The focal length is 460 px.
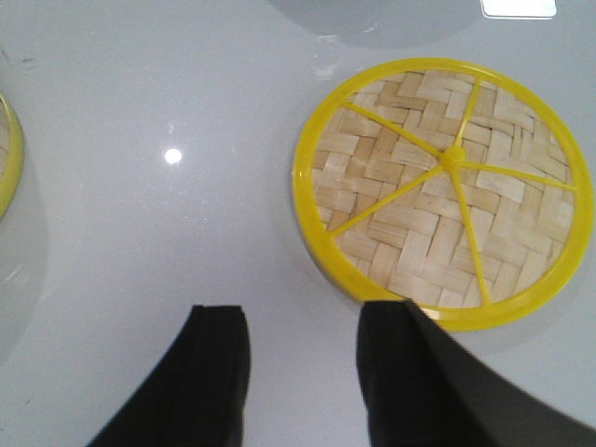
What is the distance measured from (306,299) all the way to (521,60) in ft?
0.941

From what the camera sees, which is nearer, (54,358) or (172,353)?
(172,353)

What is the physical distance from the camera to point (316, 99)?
393mm

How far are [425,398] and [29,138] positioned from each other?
39.1cm

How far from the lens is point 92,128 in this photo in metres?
0.380

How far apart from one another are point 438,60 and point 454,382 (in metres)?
0.356

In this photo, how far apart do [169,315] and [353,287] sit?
13.0cm

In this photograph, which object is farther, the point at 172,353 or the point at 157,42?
the point at 157,42

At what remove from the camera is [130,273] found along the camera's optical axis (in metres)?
0.334

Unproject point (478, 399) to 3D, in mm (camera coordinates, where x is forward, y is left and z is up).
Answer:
(72, -29, -29)

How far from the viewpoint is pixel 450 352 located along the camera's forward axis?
0.282 ft

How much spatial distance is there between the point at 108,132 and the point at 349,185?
20.3 cm

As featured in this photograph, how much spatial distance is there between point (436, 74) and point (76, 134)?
29.6cm

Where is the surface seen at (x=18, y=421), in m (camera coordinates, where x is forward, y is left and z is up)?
(0.296, 0.178, -0.134)

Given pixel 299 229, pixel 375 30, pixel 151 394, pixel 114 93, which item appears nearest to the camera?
pixel 151 394

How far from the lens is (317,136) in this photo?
354mm

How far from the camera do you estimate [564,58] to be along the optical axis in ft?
1.352

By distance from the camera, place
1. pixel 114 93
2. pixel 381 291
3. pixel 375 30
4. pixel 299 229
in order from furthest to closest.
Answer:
pixel 375 30, pixel 114 93, pixel 299 229, pixel 381 291

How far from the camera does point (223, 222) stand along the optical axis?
350mm

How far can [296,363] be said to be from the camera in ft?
1.021

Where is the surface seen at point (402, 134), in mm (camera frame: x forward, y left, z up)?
(337, -79, 57)

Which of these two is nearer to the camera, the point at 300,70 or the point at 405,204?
the point at 405,204

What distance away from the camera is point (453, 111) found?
0.348 metres
